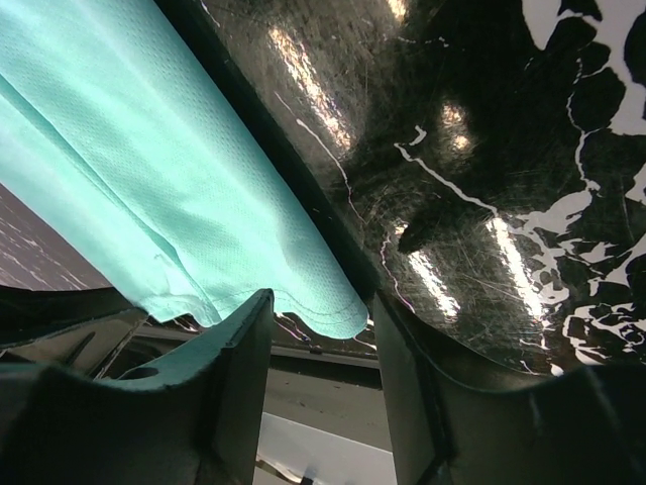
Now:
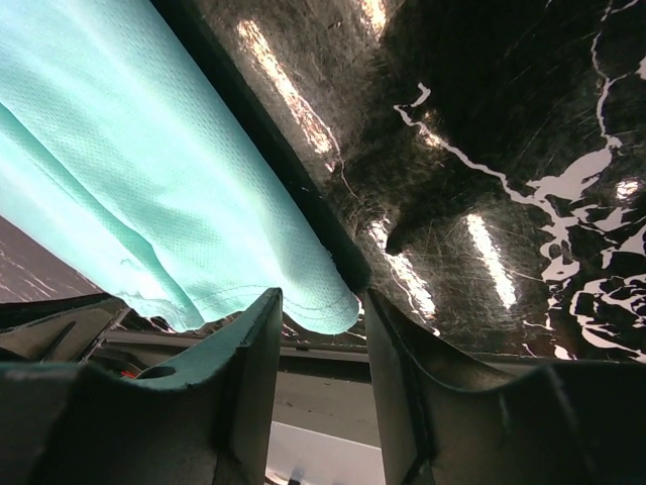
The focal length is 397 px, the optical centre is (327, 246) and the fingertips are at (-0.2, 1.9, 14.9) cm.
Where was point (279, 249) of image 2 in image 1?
[291, 256]
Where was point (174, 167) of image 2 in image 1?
[196, 177]
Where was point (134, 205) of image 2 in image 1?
[160, 211]
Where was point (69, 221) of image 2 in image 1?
[102, 226]
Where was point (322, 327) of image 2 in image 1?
[332, 332]
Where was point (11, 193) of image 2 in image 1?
[49, 195]
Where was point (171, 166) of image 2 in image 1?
[193, 176]
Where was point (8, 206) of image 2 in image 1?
[45, 207]
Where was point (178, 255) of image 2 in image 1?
[199, 258]
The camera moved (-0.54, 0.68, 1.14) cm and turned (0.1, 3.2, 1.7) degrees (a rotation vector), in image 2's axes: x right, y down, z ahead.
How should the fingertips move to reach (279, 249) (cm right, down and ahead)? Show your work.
Same point in image 1: (291, 256)
Lens distortion: small
With the camera's turn undone = (291, 256) rotated by (-0.1, -3.2, -1.7) degrees = (269, 258)
Parallax in x = 269 - 279 = -10 px
Pixels from centre = 269 - 327 = -58 px
Depth = (focal length * move right - pixels from centre * move ahead) / parallax = (397 * (-0.54) - (-58) * 1.14) / (-10) = (-214.38 - (-66.12)) / (-10) = -148.26 / (-10) = 14.8 cm
Right of the camera = (x - centre x) * depth / focal length = (279 - 327) * 14.8 / 397 = -1.8 cm
Down from the camera = (y - centre y) * depth / focal length = (249 - 246) * 14.8 / 397 = 0.1 cm
From the fingertips = (right, down, depth) - fingertips = (-1.8, 0.1, 14.8) - (-0.2, 1.9, 14.9) = (-1.6, -1.8, -0.1) cm
Between the fingers? maybe
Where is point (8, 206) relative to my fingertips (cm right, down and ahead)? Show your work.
Same point in image 1: (45, 207)
Lens distortion: small
With the camera's turn undone = (45, 207) rotated by (-0.1, -3.2, -1.7) degrees = (9, 215)
Parallax in y = 215 - 206 = 9 px, too small to triangulate
Estimated depth ≈ 23.2 cm
Right of the camera ≈ -18.9 cm
Down from the camera ≈ -2.4 cm
From the fingertips = (right, down, depth) - fingertips = (-18.9, -2.4, 23.2) - (-0.2, 1.9, 14.9) = (-18.7, -4.3, 8.3) cm
Between the fingers? no
